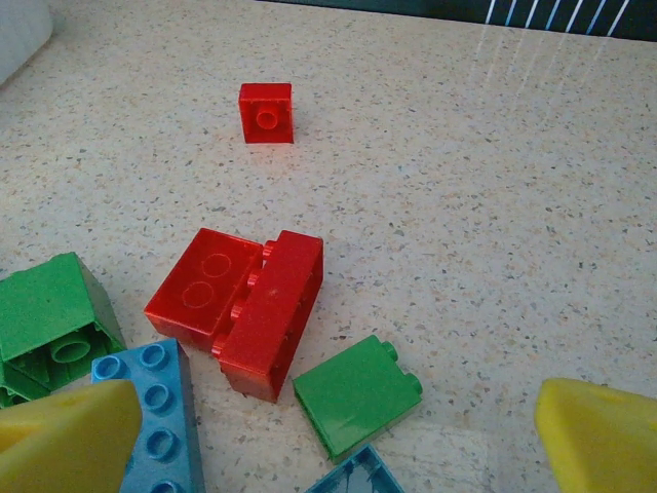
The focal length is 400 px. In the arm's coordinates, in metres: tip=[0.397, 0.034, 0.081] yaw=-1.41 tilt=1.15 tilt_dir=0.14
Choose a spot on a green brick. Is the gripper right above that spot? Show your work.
Green brick: at (356, 394)
Where the gripper would land: (329, 457)
Error right in the picture ≈ 0.010 m
Error up in the picture ≈ 0.022 m
Picture right, in the arm's axes = (cos(yaw), sin(yaw)) = (cos(-1.41), sin(-1.41)) = (0.160, -0.987)
Picture up, in the arm's axes = (-sin(yaw), cos(yaw)) = (0.987, 0.160)
Move = error right × picture right + error up × picture up = 0.010 × (0.160, -0.987) + 0.022 × (0.987, 0.160) = (0.023, -0.006) m
New position = tip + move = (0.397, 0.034) + (0.023, -0.006) = (0.420, 0.028) m
Distance to move = √(0.023² + (-0.006)²) = 0.024 m
Lined up (within 0.02 m)? 0.024 ≥ 0.02, so no
